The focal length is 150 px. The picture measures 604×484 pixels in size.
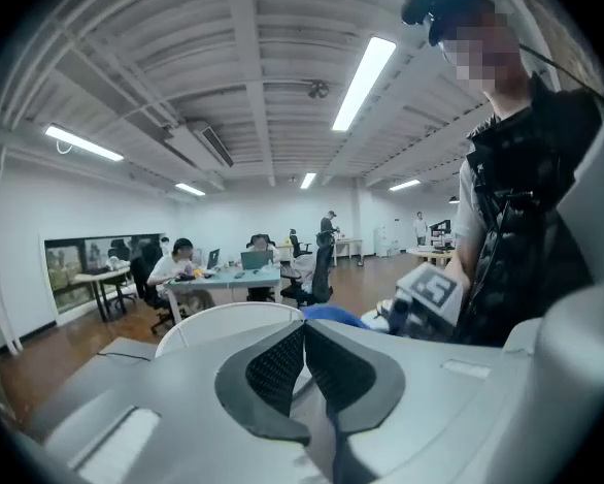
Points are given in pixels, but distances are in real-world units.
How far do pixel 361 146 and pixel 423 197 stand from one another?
4.50m

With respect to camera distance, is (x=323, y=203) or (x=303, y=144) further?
(x=323, y=203)

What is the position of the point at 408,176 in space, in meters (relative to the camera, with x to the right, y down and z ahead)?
(3.743, -2.263, 4.604)

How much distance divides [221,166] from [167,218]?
110.56 inches

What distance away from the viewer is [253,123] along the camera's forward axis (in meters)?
2.13

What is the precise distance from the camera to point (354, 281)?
322.0 centimetres

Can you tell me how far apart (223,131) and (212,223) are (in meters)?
3.17

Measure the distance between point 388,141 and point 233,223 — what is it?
4.80m

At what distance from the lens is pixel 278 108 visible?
1.86 meters

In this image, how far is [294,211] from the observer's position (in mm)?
5017

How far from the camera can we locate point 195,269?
4.468ft

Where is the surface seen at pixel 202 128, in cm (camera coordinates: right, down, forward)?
(-140.1, -159.7, 167.1)

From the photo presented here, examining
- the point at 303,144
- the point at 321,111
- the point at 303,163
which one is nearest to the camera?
the point at 321,111

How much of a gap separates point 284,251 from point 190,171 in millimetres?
3371

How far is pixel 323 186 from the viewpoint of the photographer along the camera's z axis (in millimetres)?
5137

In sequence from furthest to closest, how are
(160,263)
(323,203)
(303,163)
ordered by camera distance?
(323,203) > (303,163) > (160,263)

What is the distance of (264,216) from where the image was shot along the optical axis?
16.013 ft

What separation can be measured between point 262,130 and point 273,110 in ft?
1.16

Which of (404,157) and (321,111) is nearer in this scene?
(321,111)

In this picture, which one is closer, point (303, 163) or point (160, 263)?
point (160, 263)

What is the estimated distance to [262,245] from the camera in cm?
209.5

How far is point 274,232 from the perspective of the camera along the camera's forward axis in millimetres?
4940

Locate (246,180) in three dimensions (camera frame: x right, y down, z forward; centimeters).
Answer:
(-181.5, -203.9, 475.5)
